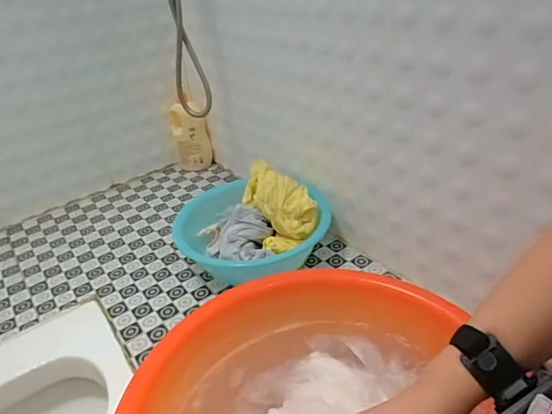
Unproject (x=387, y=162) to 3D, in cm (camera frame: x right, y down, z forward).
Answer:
(19.5, -7.7, 75.2)

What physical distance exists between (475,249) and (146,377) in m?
0.51

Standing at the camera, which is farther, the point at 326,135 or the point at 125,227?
the point at 125,227

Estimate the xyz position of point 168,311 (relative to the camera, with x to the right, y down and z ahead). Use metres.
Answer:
(-0.208, 0.203, 0.838)

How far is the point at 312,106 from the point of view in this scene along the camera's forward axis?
835 millimetres

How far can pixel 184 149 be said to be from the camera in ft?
3.94

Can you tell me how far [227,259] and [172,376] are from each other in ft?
0.89

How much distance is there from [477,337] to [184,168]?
3.365 feet

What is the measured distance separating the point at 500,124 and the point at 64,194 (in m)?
1.04

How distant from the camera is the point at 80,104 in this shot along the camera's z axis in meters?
1.06

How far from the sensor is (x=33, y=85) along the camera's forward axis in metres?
0.99

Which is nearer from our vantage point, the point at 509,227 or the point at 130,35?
the point at 509,227

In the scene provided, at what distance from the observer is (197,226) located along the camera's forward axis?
954 mm

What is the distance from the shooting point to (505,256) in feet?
2.04

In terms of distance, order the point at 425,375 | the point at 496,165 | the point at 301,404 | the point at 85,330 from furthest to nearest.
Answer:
the point at 85,330 > the point at 496,165 > the point at 301,404 > the point at 425,375

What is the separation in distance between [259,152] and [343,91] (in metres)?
0.37

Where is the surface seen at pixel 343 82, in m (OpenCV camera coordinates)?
(0.116, -0.213, 0.738)

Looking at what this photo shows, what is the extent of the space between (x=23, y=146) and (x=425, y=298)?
3.139 ft

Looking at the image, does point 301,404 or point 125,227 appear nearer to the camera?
point 301,404

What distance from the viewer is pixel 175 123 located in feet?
3.91

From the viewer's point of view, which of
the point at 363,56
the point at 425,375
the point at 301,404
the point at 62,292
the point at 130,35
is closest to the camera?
the point at 425,375

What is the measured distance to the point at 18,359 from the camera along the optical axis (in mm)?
768

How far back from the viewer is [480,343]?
37.7 centimetres
